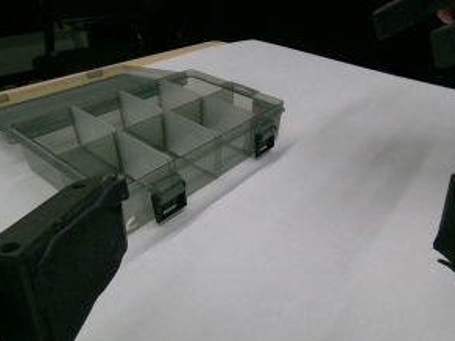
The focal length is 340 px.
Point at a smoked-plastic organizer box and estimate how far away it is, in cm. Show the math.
Pixel: (162, 128)
Edge pixels: (34, 170), (282, 108)
Size in pixels = sqrt((282 - 34)^2 + (170 - 108)^2) = 256 px
Actual size: about 21.8 cm
Distance = focal length * actual size / size in pixels = 340 * 21.8 / 256 = 29.0 cm
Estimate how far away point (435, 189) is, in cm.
30.8
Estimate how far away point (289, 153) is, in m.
0.337
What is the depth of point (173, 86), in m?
0.343
